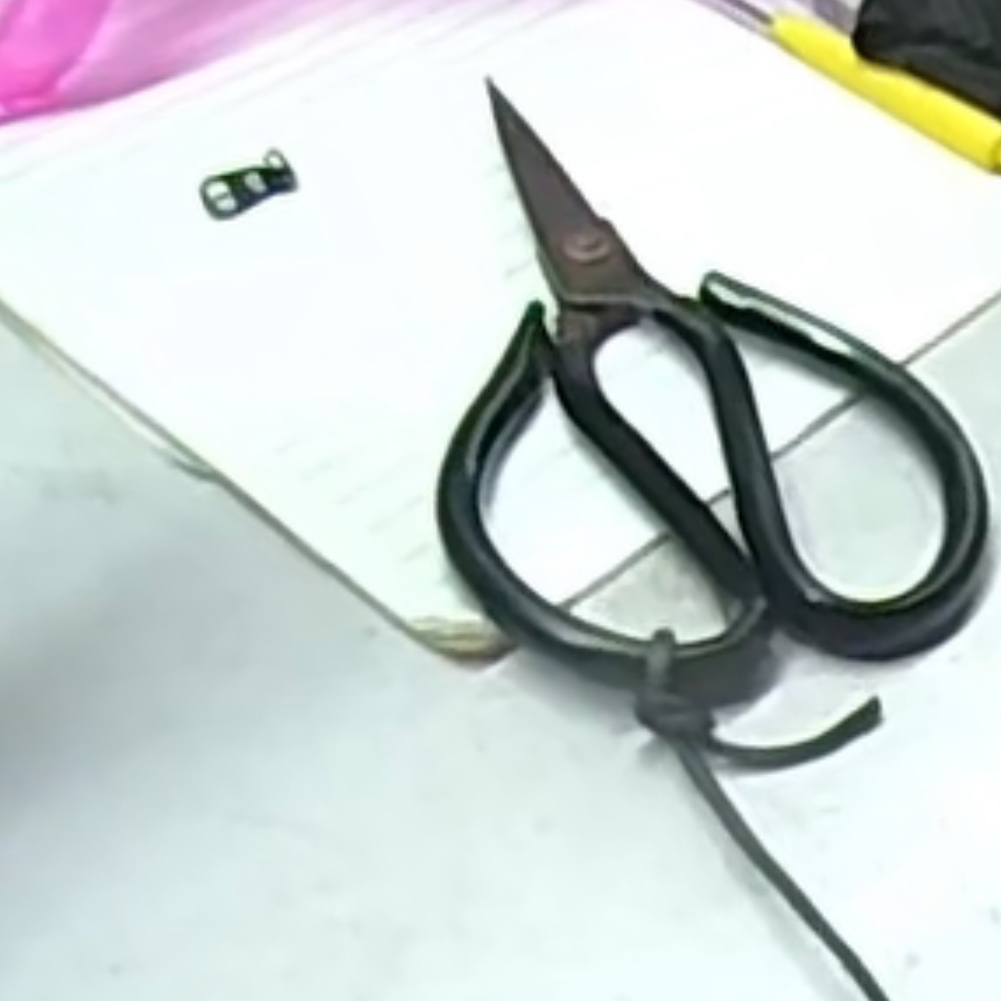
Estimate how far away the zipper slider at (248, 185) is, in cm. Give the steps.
Endpoints: (201, 205), (293, 167)
Physical size ≈ 2.2 cm
Apparent size = √((293 - 201)² + (205 - 167)²) = 100 px
Focal length ≈ 2080 px
Distance = focal length · physical size / apparent size = 2080 · 2.2 / 100 = 45.8 cm
